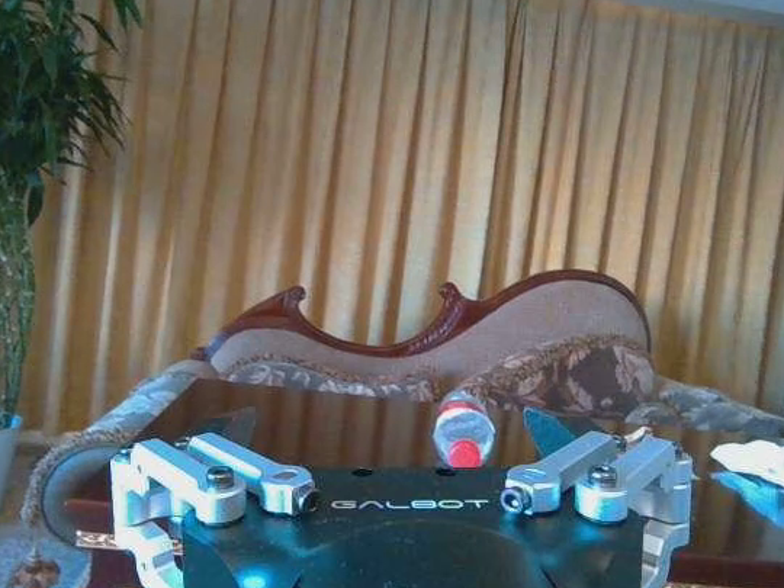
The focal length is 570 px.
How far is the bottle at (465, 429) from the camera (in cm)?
69.9
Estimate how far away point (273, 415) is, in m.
0.765
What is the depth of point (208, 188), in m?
2.565
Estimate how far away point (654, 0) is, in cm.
261.6
